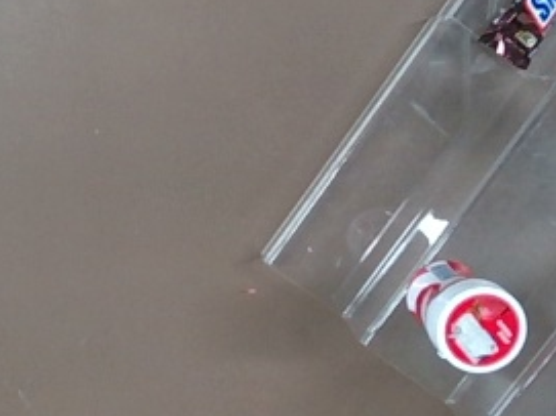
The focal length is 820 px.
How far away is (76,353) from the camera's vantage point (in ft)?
2.08

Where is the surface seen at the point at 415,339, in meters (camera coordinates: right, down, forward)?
(0.100, 0.096, 0.609)

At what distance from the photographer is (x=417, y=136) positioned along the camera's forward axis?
24.47 inches

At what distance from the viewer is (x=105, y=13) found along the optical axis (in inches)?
23.56

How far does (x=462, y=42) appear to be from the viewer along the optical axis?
1.993 ft

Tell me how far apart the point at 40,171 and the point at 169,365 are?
0.18m

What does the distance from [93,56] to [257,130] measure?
13.6cm

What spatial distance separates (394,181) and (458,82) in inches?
3.35

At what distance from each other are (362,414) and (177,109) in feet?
0.92

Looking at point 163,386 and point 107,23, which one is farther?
point 163,386

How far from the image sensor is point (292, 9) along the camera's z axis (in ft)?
1.99

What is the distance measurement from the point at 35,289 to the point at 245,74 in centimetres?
23.4

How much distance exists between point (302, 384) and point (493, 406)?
0.479 feet

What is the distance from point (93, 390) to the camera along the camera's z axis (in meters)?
0.64

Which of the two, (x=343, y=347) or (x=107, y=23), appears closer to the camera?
(x=107, y=23)

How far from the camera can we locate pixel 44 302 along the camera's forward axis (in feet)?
2.06

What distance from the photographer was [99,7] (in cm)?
59.7

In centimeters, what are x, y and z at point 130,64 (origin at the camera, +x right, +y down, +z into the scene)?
(-11.1, -10.8, 60.5)

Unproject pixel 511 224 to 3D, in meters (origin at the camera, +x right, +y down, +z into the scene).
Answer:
(0.173, 0.012, 0.629)

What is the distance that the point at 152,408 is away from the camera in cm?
64.4
